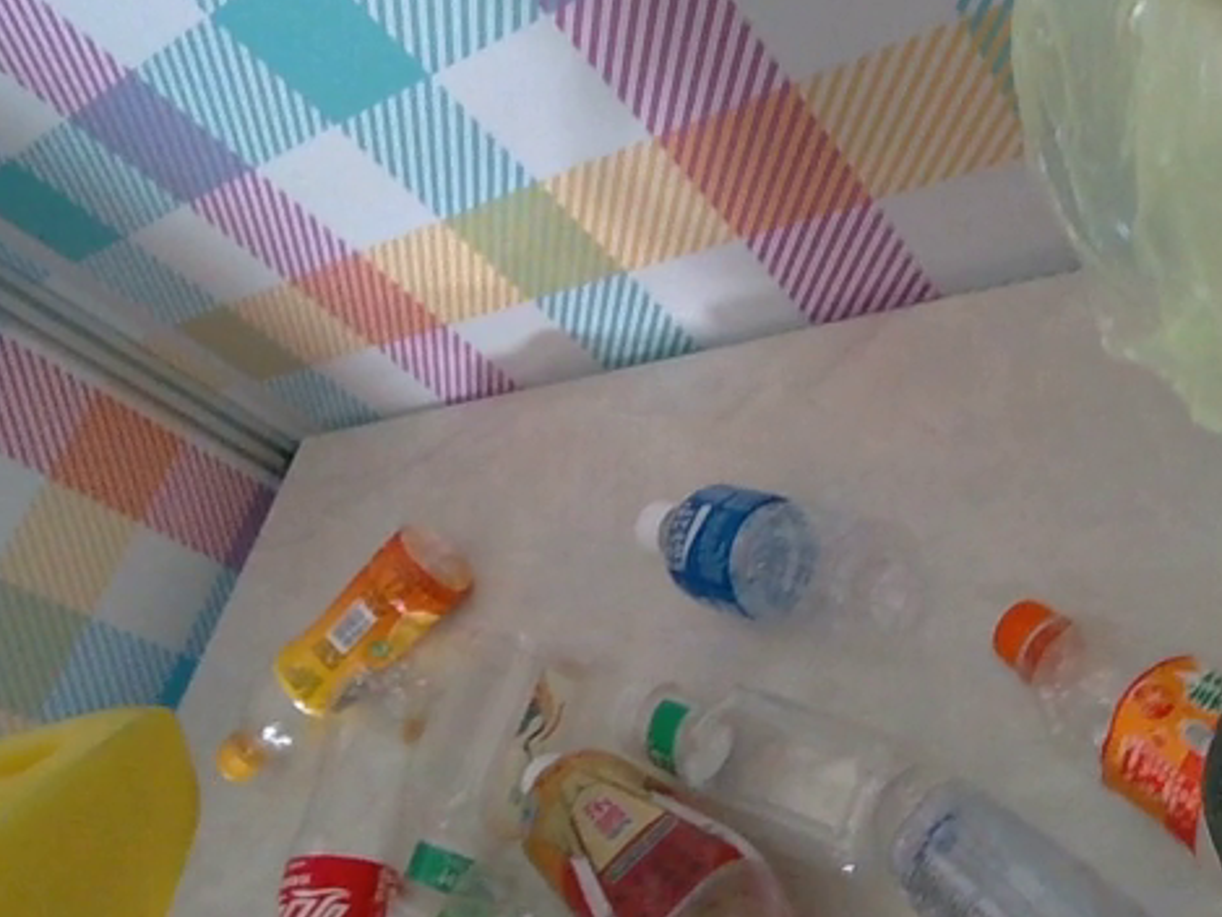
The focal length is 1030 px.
> Moving the orange label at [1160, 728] toward the blue-labelled bottle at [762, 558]: is that a move to the left or to the right in this view? Format: JSON
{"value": "left"}
> Is the blue-labelled bottle supposed to come closer to the camera or go farther from the camera to get to the orange label? Format: JSON
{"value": "closer"}
> In the robot's view, is the blue-labelled bottle wider than 14 centimetres? Format: JSON
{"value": false}
> Relative to the blue-labelled bottle, is the orange label up or down in the image? Format: JSON
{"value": "down"}
